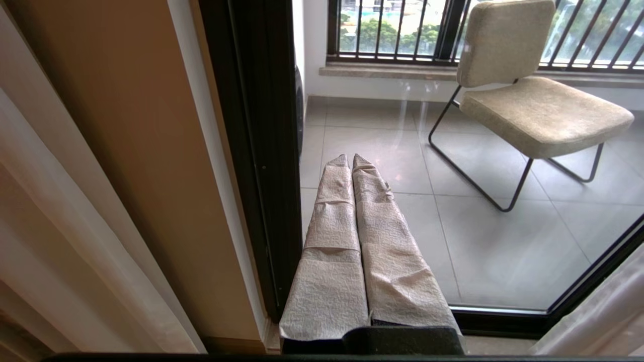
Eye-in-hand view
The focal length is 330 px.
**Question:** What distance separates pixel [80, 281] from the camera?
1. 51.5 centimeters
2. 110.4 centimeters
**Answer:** 1.

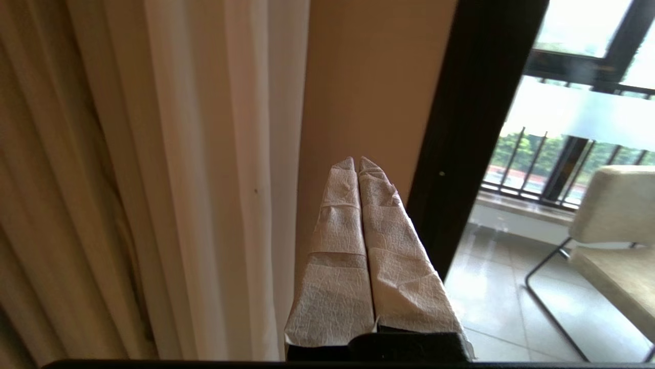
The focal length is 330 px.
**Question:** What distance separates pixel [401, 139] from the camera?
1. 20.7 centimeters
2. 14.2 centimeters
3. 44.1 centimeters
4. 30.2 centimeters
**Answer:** 3.

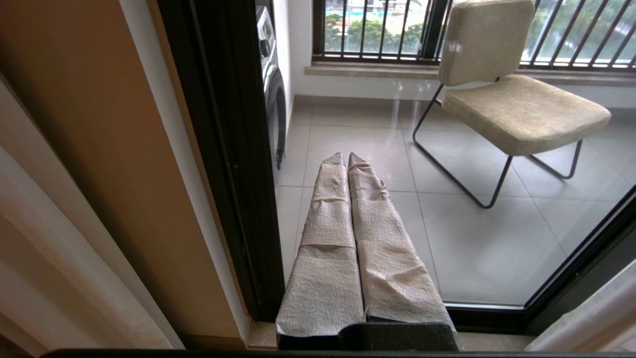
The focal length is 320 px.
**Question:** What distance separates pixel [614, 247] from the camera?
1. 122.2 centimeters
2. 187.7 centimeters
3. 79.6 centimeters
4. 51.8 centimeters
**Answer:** 3.

